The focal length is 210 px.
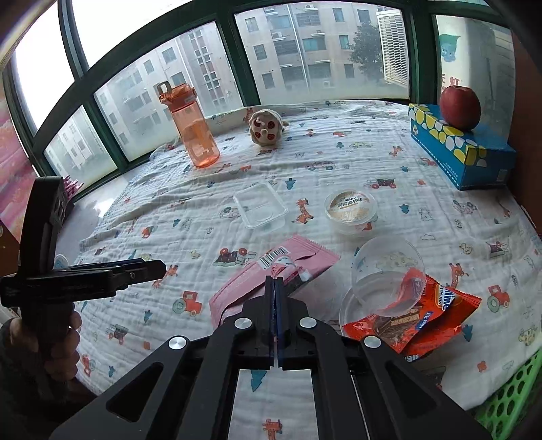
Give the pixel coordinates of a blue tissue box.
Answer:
(457, 152)

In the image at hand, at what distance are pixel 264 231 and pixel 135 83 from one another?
0.747 metres

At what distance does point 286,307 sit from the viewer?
9.3 centimetres

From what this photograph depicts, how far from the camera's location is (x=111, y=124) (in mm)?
583

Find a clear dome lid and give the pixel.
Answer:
[389,270]

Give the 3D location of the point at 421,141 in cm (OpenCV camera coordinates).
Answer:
(32.5, -19.1, 33.2)

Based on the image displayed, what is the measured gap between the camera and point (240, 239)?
0.939 ft

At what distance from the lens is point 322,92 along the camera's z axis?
568 millimetres

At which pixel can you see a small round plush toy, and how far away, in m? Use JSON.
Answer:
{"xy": [266, 128], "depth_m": 0.428}

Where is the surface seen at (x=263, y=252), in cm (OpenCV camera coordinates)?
(-0.9, 2.8, 26.2)

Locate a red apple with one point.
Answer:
(459, 106)

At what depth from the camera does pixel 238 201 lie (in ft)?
1.125

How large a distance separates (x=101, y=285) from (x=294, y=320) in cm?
13.0

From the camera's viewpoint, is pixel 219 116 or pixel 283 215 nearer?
pixel 283 215

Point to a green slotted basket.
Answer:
[508,399]

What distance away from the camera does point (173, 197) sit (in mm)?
413

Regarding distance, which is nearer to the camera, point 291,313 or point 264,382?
point 291,313

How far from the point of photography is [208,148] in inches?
17.83

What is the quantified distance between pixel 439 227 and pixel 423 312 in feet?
0.513

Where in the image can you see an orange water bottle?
[192, 135]

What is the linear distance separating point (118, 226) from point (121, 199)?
185 millimetres

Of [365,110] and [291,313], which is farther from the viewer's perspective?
[365,110]

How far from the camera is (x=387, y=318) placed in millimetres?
139
